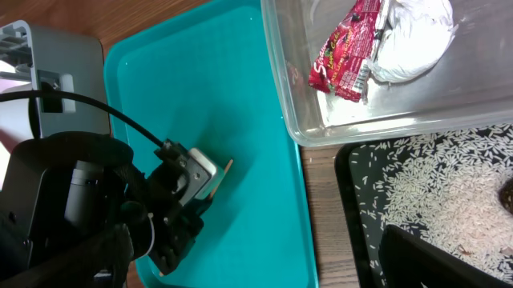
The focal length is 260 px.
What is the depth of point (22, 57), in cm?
44.8
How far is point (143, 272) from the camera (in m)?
0.430
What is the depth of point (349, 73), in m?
0.268
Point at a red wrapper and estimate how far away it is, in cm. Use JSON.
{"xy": [339, 73], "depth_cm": 27.1}
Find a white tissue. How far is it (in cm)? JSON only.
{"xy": [418, 40], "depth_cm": 22.2}
